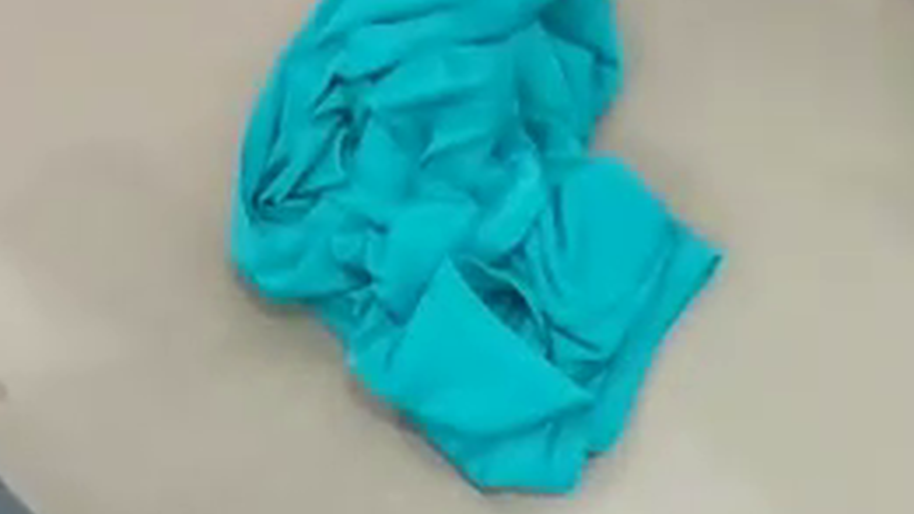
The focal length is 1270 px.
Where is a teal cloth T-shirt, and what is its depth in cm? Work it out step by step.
Position in the image: (495, 270)
Opposite edges: (306, 25), (660, 338)
Span in pixels = √((660 - 306)² + (338 - 25)²) = 473 px
Physical span ≈ 20.0 cm
Depth = focal length × physical span / span in pixels = 1270 × 20.0 / 473 = 53.7 cm
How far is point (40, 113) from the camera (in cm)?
55.9
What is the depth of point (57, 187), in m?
0.546
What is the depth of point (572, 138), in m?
0.531
